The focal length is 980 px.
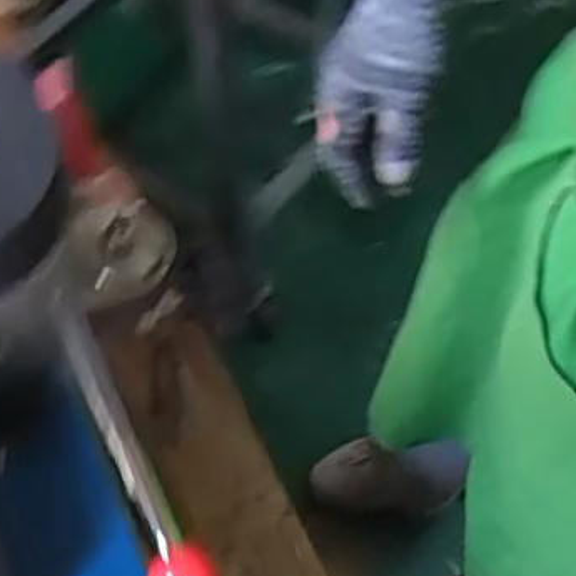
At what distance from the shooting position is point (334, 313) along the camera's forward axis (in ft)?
5.176

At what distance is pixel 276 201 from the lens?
1.465 m

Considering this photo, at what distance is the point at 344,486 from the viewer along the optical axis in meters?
1.398

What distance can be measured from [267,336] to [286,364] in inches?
2.34

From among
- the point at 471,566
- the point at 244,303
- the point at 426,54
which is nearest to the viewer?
the point at 426,54

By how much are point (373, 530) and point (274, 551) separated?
2.181 feet

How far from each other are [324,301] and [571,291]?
104.7 cm

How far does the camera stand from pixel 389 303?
1.620 meters

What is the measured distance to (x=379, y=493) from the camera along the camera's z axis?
1396 mm

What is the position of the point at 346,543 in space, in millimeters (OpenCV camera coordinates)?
(83, 363, 1359)

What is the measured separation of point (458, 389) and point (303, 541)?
20.7cm

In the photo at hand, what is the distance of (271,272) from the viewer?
1.505m

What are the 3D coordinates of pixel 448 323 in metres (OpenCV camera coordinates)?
(0.126, 0.028, 0.765)

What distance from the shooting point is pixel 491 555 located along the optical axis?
2.546 feet

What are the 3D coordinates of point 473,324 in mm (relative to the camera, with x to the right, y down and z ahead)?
(147, 30, 772)

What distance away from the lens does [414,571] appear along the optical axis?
1339 mm

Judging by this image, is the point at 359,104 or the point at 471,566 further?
the point at 471,566

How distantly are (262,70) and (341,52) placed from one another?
1.422 m

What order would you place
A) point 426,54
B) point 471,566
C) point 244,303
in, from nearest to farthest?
point 426,54, point 471,566, point 244,303

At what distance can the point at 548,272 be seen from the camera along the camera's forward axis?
53.1 cm

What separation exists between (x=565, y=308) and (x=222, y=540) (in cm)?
34.2
